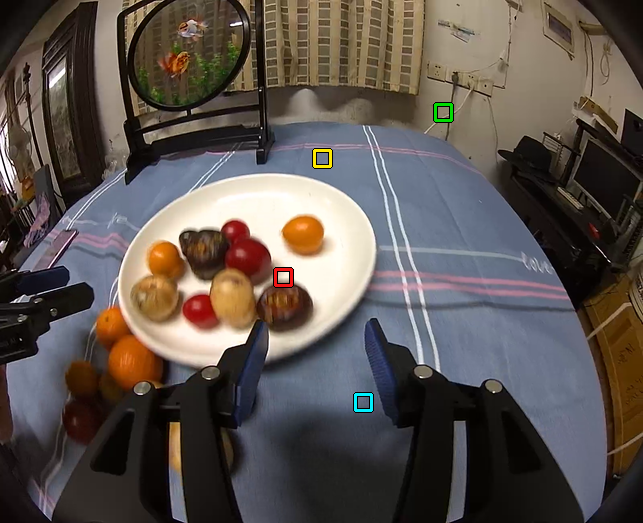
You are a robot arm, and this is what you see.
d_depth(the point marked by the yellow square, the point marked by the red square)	18.9 cm
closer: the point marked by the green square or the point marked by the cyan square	the point marked by the cyan square
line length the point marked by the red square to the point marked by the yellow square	27.6 cm
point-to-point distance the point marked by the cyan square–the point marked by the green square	118.2 cm
